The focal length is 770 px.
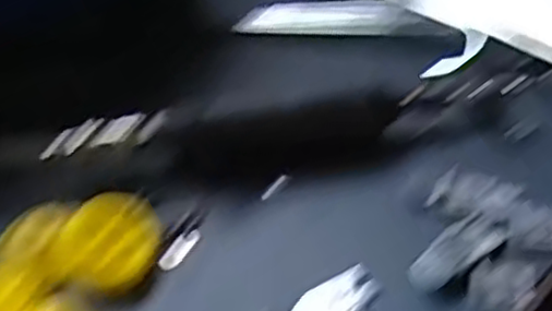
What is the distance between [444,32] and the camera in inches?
21.54

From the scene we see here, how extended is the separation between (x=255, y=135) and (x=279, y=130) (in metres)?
0.01

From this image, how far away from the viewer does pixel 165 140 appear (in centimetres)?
47.1

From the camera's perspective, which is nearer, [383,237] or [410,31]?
[383,237]

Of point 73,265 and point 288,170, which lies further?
point 288,170

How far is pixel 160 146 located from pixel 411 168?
0.507ft

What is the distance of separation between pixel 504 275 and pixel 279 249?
122 mm

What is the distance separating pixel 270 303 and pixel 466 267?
0.348 ft

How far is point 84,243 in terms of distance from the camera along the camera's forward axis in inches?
16.06

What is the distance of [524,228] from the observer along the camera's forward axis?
1.379ft

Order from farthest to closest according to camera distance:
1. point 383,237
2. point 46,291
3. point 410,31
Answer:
point 410,31
point 383,237
point 46,291

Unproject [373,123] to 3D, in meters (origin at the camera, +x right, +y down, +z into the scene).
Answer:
(0.061, -0.020, 0.476)

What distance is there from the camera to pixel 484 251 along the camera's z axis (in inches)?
15.93

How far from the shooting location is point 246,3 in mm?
619

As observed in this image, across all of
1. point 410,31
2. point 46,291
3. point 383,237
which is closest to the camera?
point 46,291

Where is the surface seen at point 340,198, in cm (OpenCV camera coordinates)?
(3.9, 2.5, 45.7)

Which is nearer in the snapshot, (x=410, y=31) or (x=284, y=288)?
(x=284, y=288)

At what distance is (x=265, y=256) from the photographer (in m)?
0.42

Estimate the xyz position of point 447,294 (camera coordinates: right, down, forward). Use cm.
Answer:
(9.0, 7.2, 39.3)

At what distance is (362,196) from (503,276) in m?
0.10

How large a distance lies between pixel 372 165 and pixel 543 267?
125 mm

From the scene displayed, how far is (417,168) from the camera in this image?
1.549 ft

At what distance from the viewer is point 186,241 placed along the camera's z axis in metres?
0.43
